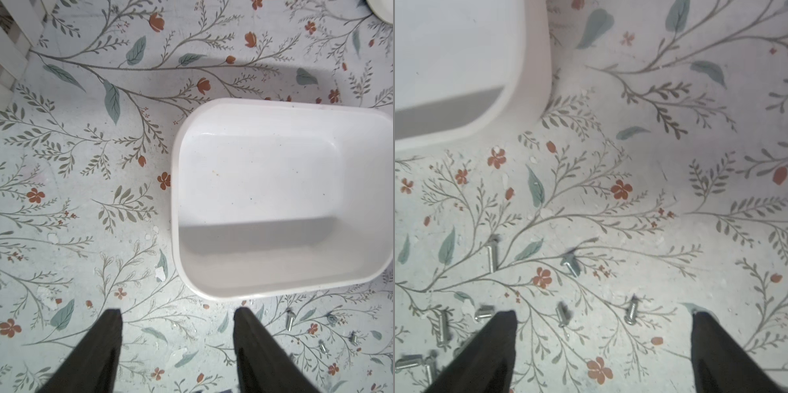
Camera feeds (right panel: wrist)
<question>From the jaws, how far left or right is the screws at pixel column 490, row 257? In cm, please.</question>
<answer>The side-to-side move that centers the gripper on the screws at pixel column 490, row 257 is 9 centimetres to the left.</answer>
<question>How far must the jaws travel forward to reach the level of the screws at pixel column 490, row 257? In cm, please.</question>
<answer>The approach depth from the fingertips to the screws at pixel column 490, row 257 is about 10 centimetres.</answer>
